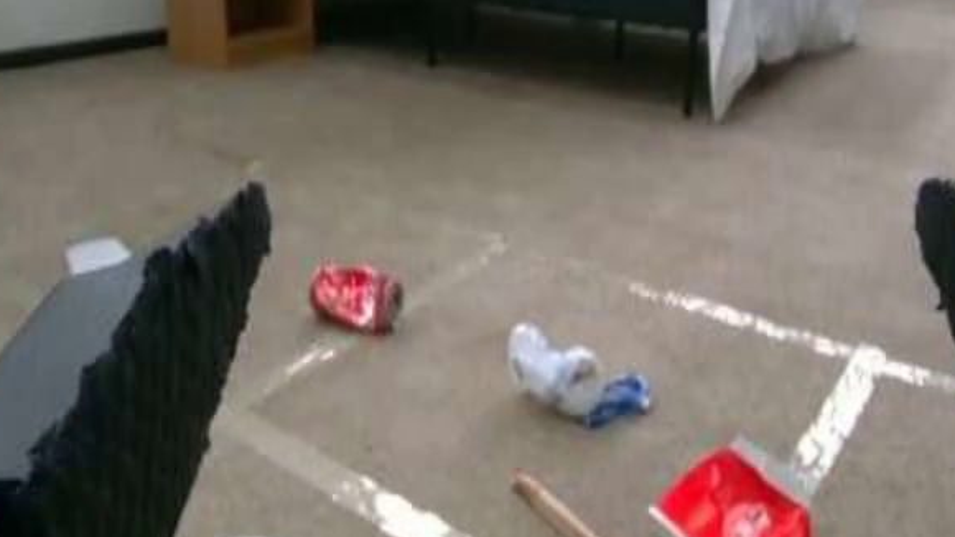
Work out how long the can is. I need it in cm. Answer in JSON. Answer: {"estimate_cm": 14.1}
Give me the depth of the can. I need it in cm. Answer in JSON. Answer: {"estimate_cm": 118.0}
